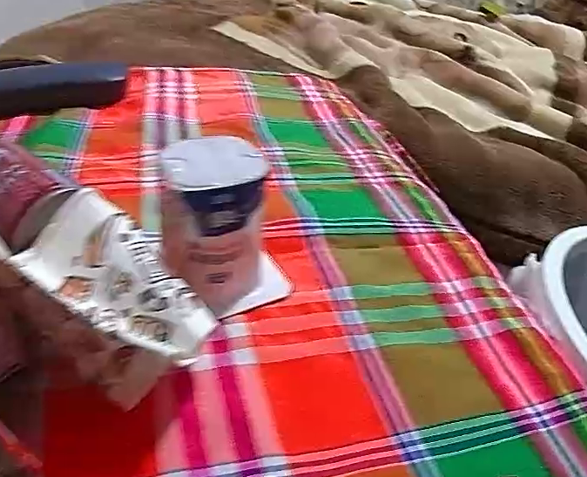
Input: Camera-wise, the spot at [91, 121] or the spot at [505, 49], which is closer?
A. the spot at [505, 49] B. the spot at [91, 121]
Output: B
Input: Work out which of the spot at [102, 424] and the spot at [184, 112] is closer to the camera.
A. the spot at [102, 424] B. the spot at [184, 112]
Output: A
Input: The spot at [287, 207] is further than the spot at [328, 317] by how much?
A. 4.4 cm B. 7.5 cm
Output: B
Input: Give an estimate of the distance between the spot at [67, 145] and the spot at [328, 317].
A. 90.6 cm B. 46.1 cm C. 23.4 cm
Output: C
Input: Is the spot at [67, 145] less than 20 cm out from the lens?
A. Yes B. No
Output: B
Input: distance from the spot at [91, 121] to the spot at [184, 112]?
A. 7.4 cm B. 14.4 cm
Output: A
